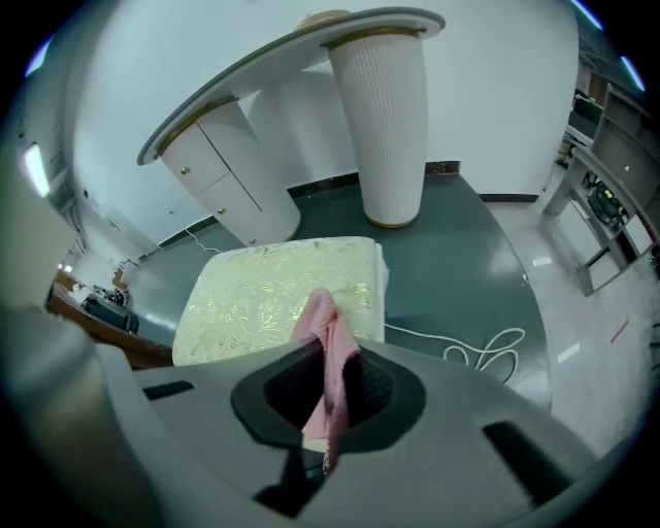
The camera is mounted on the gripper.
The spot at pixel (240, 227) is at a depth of 0.687 meters.
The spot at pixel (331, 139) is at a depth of 0.789 meters.
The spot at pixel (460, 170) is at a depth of 0.813 meters.
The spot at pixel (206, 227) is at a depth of 1.445 meters.
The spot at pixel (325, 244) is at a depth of 0.207 meters.
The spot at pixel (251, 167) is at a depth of 0.546 meters.
